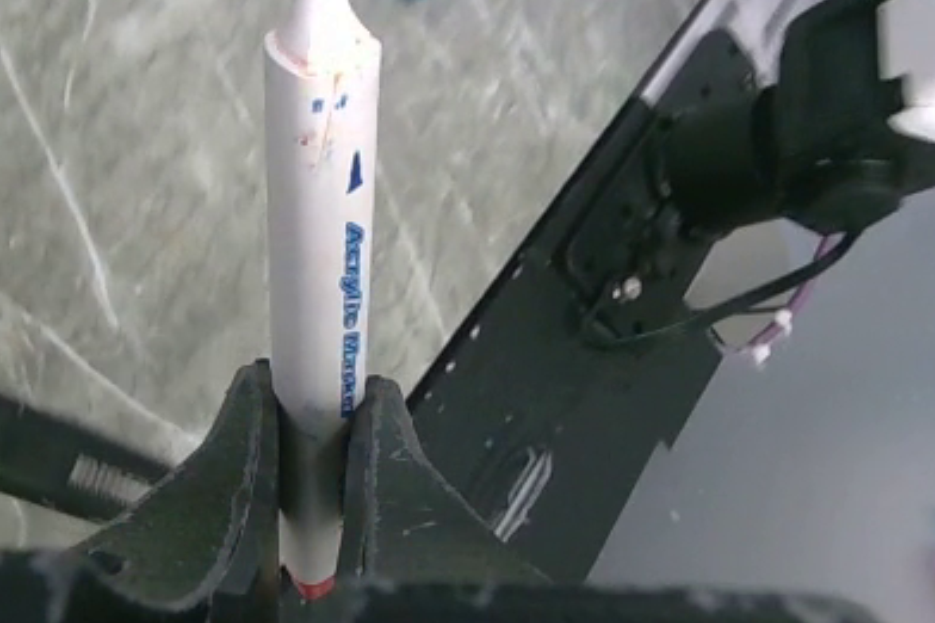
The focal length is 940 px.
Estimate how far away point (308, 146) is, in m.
0.10
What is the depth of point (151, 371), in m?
0.32
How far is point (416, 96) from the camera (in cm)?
40.6
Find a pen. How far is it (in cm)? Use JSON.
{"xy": [318, 53], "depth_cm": 9.3}
